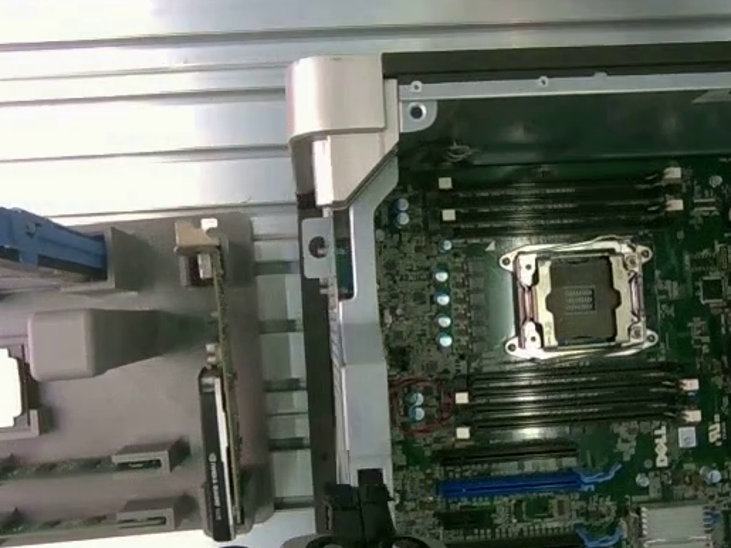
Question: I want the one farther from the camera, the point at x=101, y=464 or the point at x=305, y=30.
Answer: the point at x=305, y=30

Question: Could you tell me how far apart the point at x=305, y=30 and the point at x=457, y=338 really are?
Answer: about 9.3 inches

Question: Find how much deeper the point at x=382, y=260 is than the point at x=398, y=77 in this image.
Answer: about 5.8 inches

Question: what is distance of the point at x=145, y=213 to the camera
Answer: about 14.7 inches

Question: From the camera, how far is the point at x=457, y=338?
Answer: about 14.5 inches

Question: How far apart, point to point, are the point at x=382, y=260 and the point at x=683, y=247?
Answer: about 8.0 inches

